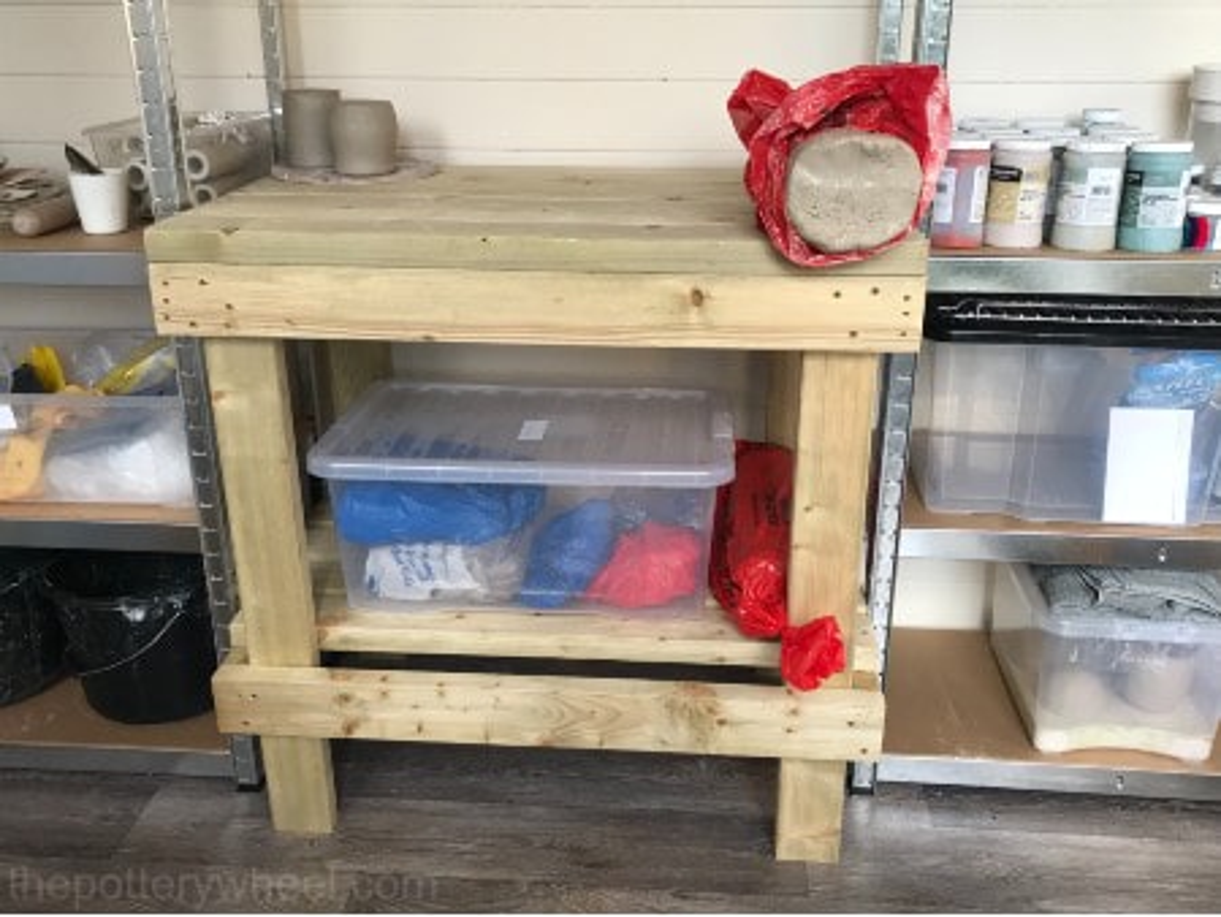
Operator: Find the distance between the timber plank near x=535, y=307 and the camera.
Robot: 2.16 meters
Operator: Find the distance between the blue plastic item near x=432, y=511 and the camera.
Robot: 2.38 meters
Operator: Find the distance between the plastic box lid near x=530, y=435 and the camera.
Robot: 2.45 meters
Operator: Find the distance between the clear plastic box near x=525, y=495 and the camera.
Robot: 2.41 meters
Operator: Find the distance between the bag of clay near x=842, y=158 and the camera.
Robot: 2.03 meters
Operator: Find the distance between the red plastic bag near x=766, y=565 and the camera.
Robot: 2.37 meters
